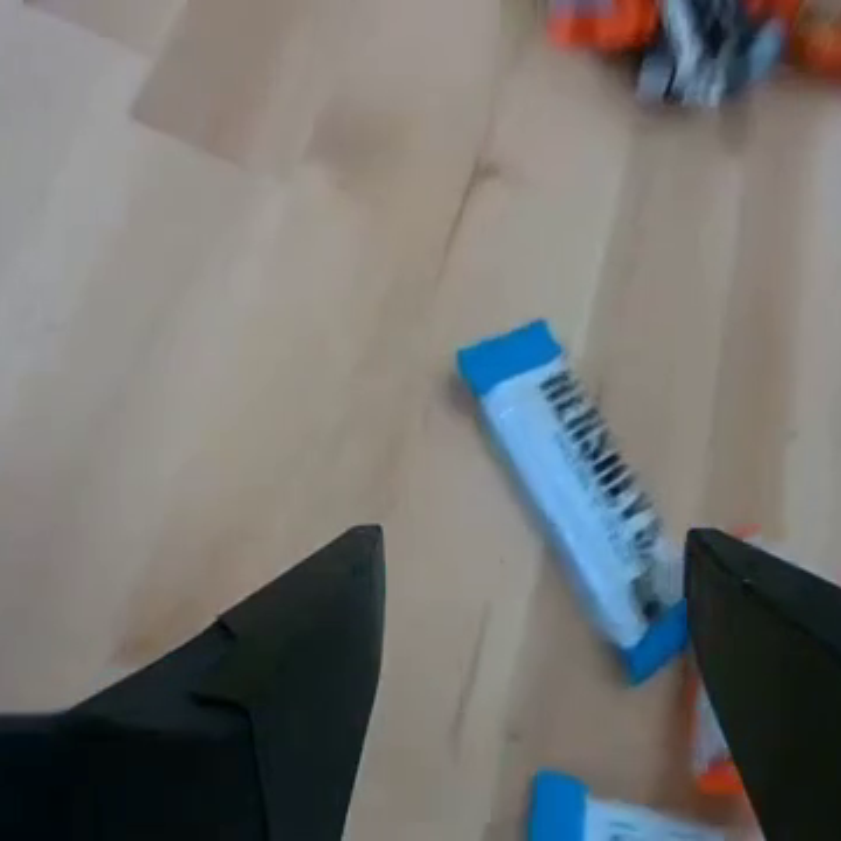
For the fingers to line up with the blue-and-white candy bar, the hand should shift 0.6 inches to the right.
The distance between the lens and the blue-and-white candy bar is 7.4 inches.
